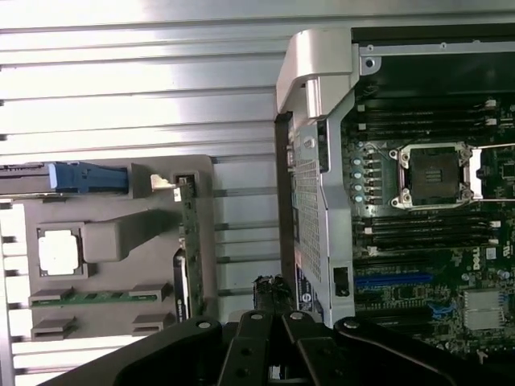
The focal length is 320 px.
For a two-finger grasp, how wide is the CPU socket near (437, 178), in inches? About 3.4in, judging by the image.
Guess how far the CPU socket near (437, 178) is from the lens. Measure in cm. Roughly 36.1cm from the viewpoint.
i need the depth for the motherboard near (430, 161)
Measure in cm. I'd estimate 36.1cm.
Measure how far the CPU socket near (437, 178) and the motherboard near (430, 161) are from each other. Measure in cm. Best guess: 2.2cm.
